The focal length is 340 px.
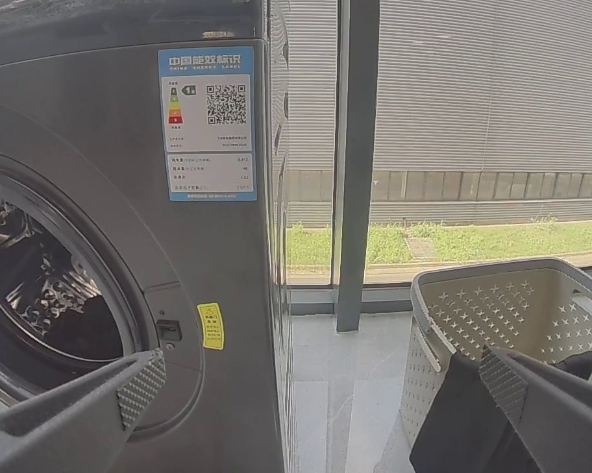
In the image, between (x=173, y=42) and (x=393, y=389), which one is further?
(x=393, y=389)

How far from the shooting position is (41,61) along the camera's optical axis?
19.9 centimetres

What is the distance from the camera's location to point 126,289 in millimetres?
302

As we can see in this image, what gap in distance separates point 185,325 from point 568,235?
131.3 centimetres

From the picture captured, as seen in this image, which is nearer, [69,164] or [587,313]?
[69,164]

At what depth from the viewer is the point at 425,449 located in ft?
1.539

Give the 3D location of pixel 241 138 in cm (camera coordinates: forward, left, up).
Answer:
(22.8, 3.8, 6.8)

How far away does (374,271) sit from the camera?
1.082m

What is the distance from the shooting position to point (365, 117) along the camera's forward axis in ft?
2.323

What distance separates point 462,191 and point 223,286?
889 mm

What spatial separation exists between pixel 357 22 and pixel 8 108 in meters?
0.648

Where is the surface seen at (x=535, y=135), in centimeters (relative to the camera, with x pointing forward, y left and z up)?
(85.4, -73.1, 28.9)

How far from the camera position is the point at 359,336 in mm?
969

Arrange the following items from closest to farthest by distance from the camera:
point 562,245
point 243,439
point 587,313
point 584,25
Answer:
point 243,439
point 587,313
point 584,25
point 562,245

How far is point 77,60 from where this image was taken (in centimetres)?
20.0

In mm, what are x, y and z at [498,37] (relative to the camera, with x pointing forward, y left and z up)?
(724, -556, 528)

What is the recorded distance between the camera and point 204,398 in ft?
1.163

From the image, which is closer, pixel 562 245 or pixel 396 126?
pixel 396 126

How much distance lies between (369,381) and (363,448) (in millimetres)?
188

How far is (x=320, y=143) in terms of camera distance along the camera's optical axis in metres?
0.858

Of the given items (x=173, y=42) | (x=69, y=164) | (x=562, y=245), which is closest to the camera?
(x=173, y=42)

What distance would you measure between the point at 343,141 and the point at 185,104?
1.917 ft

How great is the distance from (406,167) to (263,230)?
75.8 cm
